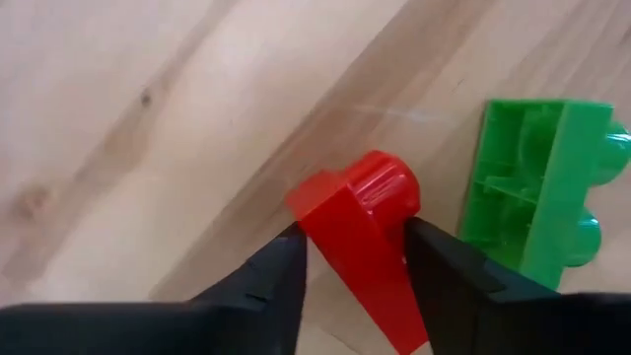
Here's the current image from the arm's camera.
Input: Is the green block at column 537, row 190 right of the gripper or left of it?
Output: right
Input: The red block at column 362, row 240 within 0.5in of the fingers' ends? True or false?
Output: False
